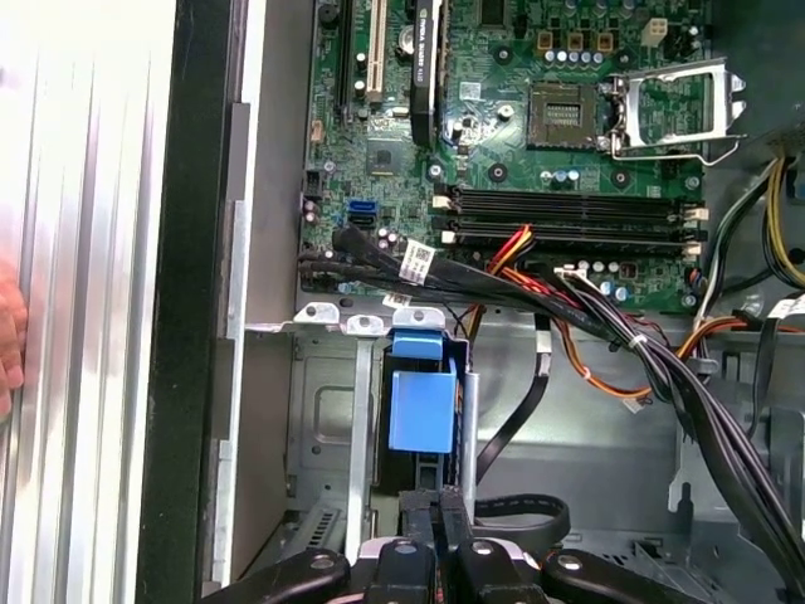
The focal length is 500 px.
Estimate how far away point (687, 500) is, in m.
0.256
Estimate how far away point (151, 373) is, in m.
0.152
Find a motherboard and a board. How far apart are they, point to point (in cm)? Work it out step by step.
Motherboard: pixel (466, 116), depth ≈ 30.9 cm
Board: pixel (365, 156), depth ≈ 31.1 cm
Gap in the image plane ≈ 6.7 cm
Depth gap = 31.1 - 30.9 = 0.2 cm
Total distance = √(gap in the image plane² + depth gap²) = √(6.7² + 0.2²) = 6.7 cm
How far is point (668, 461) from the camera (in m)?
0.314
